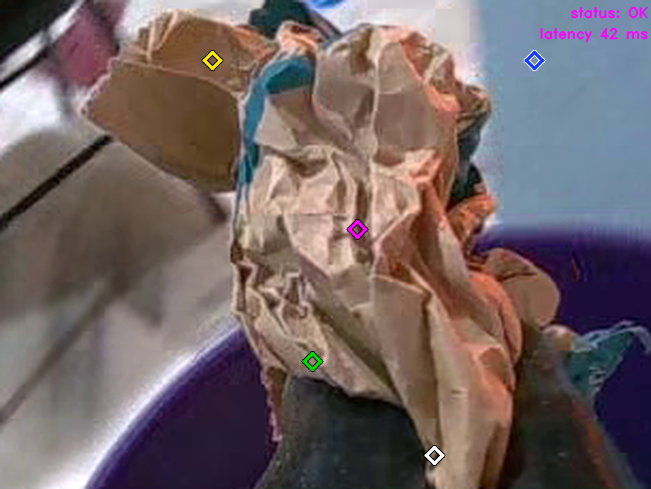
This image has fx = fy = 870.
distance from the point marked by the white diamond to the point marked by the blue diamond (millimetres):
331
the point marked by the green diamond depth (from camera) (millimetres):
81
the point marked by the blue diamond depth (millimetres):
374
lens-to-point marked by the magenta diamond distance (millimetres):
83
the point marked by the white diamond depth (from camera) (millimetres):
67
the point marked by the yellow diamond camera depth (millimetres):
119
